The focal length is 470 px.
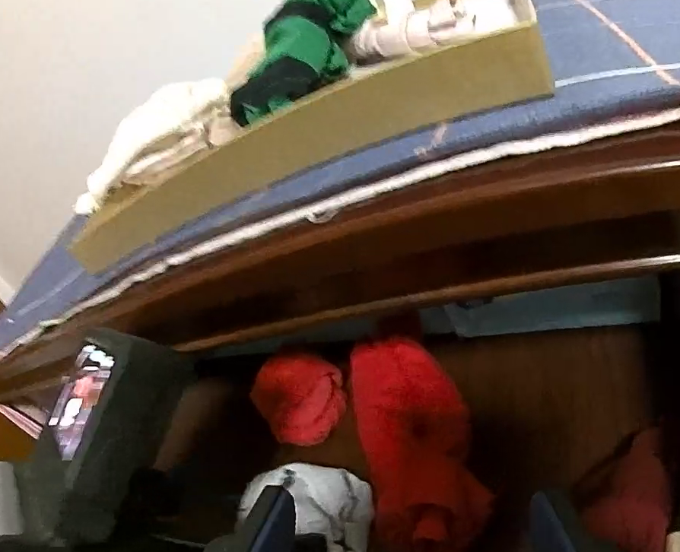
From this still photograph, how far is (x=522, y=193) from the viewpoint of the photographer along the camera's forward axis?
0.12 metres

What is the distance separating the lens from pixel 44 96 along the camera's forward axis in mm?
767

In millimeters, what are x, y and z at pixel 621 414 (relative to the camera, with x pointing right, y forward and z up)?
(132, 189, -62)

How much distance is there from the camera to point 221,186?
215mm

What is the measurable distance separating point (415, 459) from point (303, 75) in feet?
0.70

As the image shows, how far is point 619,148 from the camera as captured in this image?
114 millimetres

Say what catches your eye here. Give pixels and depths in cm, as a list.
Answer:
- tan tray [328, 131]: 18.2 cm

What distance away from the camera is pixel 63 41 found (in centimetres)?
67.1

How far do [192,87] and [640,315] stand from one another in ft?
1.11

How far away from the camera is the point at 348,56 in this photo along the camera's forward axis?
30.6 cm

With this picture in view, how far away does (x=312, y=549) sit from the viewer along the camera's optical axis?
0.21m

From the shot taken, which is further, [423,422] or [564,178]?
[423,422]

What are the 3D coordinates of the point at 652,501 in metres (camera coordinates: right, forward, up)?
(0.112, 0.130, -0.078)

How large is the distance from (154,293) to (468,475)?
163 millimetres

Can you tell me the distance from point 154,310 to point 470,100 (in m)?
0.17

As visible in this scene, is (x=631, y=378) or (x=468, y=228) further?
(x=631, y=378)

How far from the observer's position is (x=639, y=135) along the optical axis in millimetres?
114

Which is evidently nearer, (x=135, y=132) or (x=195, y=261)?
(x=195, y=261)
